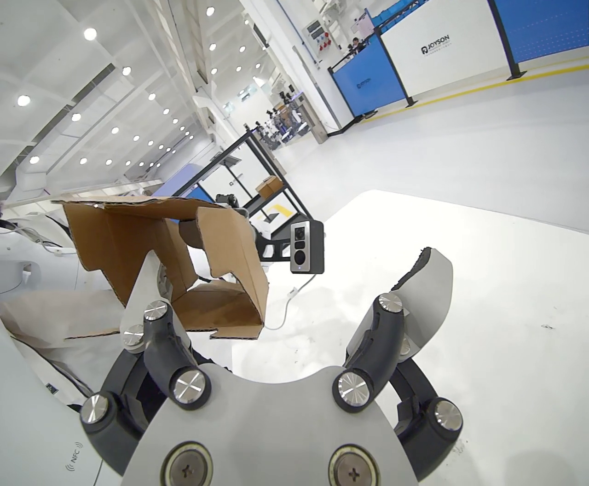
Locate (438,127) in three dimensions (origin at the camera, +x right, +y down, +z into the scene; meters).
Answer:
(1.564, -1.074, 2.060)

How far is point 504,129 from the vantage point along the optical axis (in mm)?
1400

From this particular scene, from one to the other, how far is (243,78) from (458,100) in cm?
434.0

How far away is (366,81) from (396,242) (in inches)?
144.31

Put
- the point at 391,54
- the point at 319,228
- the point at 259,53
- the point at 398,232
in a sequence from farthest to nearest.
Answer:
the point at 259,53 > the point at 391,54 > the point at 398,232 > the point at 319,228

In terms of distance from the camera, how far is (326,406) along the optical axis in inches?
2.12

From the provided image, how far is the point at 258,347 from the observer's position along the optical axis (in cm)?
49.9

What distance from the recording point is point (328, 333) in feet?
1.33

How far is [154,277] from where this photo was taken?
0.10m

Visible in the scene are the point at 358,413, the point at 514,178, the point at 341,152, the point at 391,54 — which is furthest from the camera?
the point at 341,152

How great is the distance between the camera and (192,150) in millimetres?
5132

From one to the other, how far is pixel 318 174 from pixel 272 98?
8.851ft

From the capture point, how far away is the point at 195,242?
0.21 m

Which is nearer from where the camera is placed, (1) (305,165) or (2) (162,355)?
(2) (162,355)

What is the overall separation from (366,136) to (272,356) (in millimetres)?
3524

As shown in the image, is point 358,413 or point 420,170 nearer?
point 358,413

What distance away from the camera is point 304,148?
4486 millimetres

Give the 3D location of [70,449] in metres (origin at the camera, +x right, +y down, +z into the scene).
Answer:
(-0.284, 0.292, 0.263)

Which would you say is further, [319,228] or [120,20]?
[120,20]

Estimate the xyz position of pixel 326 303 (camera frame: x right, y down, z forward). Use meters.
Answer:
(0.094, 0.145, 0.467)

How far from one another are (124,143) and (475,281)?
245.48 inches

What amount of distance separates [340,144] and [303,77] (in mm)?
1231

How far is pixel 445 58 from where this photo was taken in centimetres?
211.9
